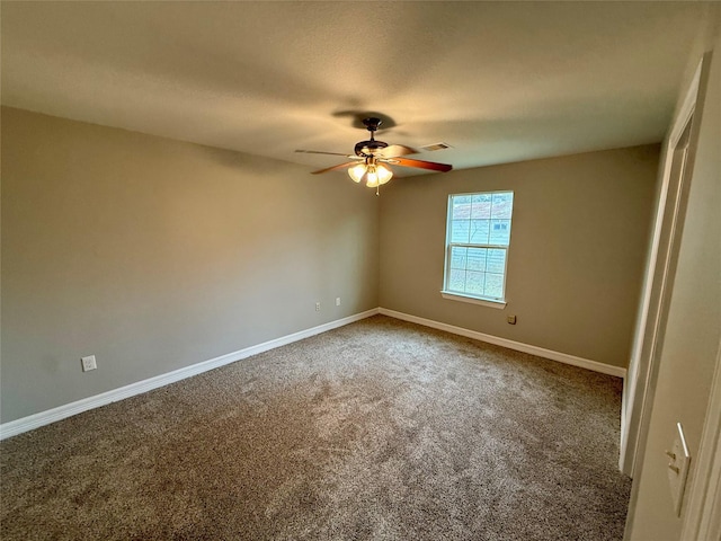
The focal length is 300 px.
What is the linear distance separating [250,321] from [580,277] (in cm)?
363

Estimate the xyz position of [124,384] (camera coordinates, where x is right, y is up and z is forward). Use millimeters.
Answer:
(-2072, -1004, 2654)

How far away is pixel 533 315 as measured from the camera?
353cm

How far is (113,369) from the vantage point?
2.59m

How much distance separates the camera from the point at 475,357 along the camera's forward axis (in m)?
3.43

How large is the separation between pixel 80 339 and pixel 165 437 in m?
1.09

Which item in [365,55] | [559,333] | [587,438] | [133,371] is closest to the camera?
[365,55]

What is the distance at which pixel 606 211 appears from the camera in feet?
9.66

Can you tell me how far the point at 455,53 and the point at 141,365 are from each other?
11.0 ft

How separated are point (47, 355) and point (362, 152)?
2.81 metres

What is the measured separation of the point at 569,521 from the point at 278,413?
76.8 inches

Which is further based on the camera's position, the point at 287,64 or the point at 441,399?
the point at 441,399

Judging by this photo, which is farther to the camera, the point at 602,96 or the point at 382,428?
the point at 382,428

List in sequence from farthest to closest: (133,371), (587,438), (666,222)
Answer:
(133,371), (587,438), (666,222)

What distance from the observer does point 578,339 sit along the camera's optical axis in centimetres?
324

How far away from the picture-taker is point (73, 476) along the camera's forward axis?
5.98ft

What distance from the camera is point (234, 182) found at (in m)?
3.17

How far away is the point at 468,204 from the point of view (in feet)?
13.2

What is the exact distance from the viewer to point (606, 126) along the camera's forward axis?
2289 mm

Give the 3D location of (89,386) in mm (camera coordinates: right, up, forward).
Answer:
(-2225, -948, 2482)

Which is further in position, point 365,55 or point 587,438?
point 587,438

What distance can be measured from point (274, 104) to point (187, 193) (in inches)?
57.3

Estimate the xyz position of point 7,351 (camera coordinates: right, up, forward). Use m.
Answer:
(-2.49, -0.57, 2.13)
